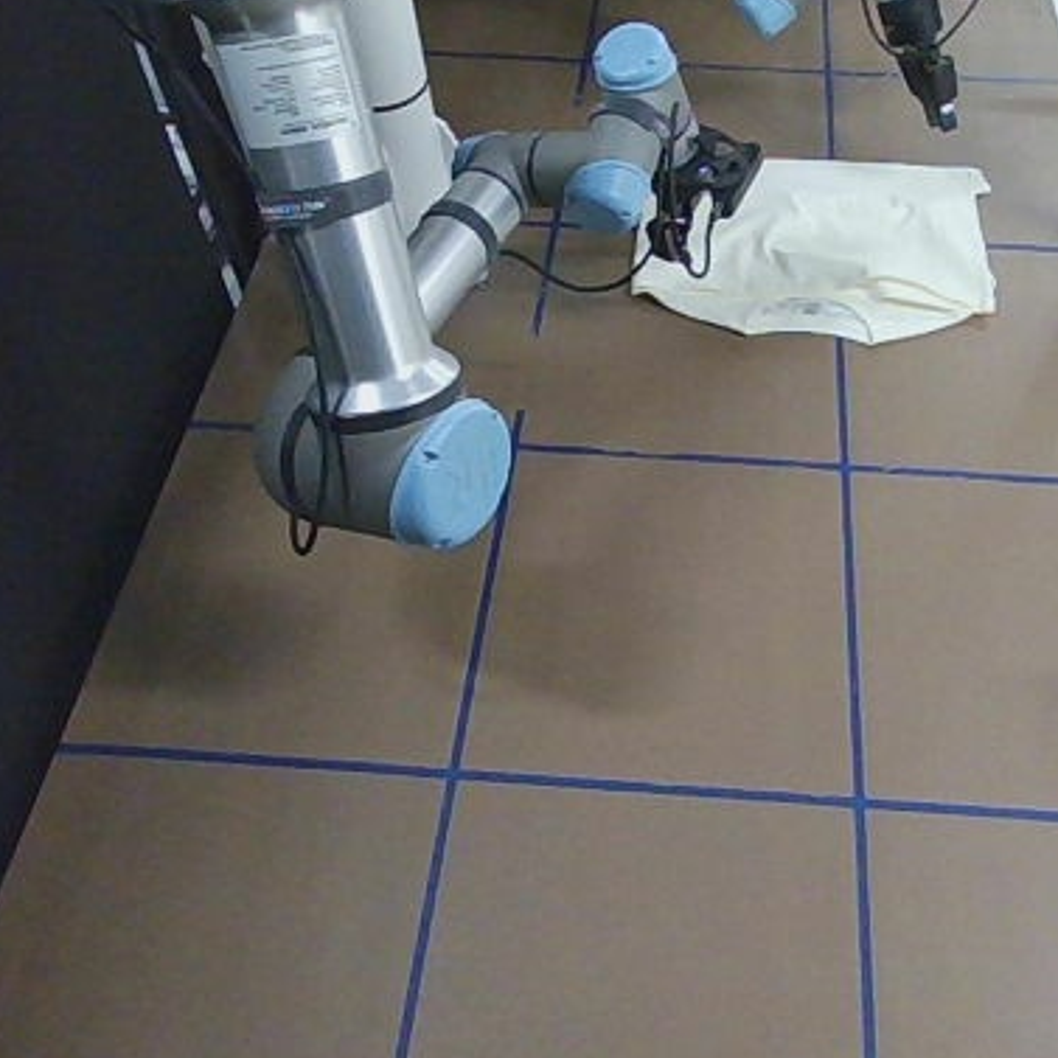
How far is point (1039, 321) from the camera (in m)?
1.376
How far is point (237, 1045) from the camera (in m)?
0.886
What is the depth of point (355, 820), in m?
0.996
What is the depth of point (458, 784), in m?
1.014
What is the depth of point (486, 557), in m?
1.161
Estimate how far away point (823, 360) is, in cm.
133.2
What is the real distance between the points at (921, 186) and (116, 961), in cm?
135.7
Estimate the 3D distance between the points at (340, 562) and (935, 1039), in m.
0.757
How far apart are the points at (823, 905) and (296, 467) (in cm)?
60.9
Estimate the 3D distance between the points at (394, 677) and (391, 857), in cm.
18.2
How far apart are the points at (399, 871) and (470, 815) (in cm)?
8.0
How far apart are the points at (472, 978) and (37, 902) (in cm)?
41.1
